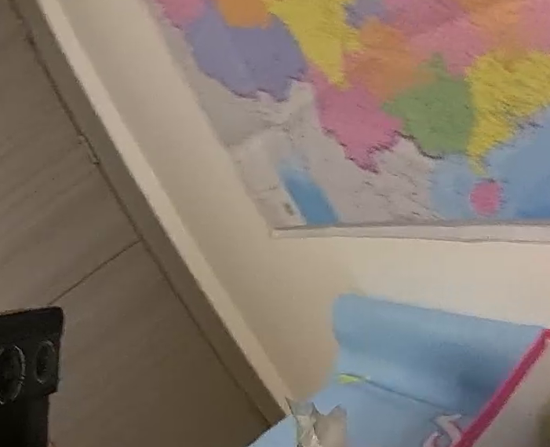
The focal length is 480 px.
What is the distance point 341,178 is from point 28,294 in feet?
3.85

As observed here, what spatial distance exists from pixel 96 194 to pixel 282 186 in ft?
3.06

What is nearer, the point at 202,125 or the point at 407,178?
the point at 407,178

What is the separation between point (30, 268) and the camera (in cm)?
133.4

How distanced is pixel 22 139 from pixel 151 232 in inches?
20.50

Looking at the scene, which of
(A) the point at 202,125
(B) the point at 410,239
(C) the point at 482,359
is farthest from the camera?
(A) the point at 202,125

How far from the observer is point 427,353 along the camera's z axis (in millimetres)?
462

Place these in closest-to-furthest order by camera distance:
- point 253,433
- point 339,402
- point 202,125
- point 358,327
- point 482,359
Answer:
point 482,359 → point 339,402 → point 358,327 → point 202,125 → point 253,433

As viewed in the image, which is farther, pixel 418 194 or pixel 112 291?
pixel 112 291

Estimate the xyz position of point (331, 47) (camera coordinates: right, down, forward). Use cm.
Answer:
(4.5, -15.7, 40.5)

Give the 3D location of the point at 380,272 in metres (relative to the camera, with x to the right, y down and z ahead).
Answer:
(0.123, 0.057, 0.554)

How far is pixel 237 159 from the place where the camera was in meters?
0.77

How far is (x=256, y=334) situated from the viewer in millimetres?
1471

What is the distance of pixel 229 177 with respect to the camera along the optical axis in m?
0.85

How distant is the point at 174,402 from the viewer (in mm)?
1443

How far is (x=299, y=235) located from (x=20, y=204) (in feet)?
3.36

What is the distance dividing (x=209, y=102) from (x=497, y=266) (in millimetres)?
511

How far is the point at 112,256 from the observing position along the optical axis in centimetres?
141.7

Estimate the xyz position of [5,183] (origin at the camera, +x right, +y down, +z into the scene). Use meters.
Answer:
(-0.821, -0.166, 1.322)

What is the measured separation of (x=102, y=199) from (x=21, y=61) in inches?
21.60

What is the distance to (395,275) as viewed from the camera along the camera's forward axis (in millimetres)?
527

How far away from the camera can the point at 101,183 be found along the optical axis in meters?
1.42

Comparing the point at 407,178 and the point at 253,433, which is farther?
the point at 253,433
